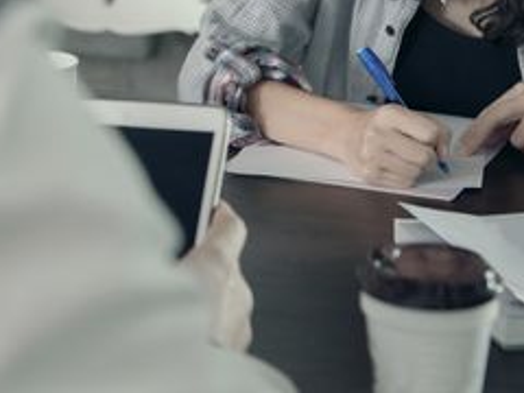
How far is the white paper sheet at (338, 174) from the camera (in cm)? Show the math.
Edges: (236, 154), (481, 186)
Actual size ≈ 25.8 cm
Apparent size = √((481 - 236)² + (186 - 154)²) = 247 px
Focal length ≈ 1380 px
Distance from the camera = focal length × actual size / apparent size = 1380 × 25.8 / 247 = 144.1 cm
